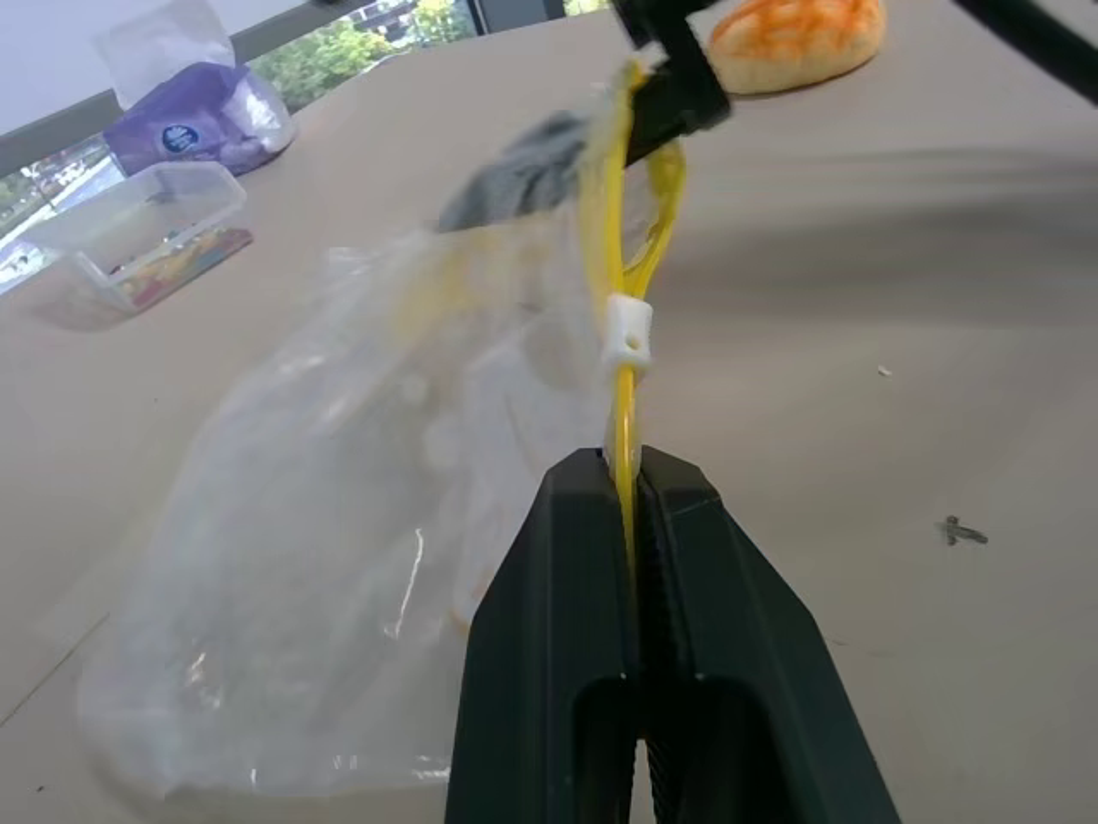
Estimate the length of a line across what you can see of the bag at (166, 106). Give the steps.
True size ≈ 11.4 cm
Opposite edges: (104, 138), (245, 67)
Apparent size = √((245 - 104)² + (138 - 67)²) = 158 px
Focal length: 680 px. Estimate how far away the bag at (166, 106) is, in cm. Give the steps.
Depth = focal length · true size / apparent size = 680 · 11.4 / 158 = 49.1 cm
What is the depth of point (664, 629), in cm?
6.5
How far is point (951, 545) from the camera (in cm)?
13.7
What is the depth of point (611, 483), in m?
0.080
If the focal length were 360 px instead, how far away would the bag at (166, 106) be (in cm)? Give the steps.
Depth = focal length · true size / apparent size = 360 · 11.4 / 158 = 26.0 cm
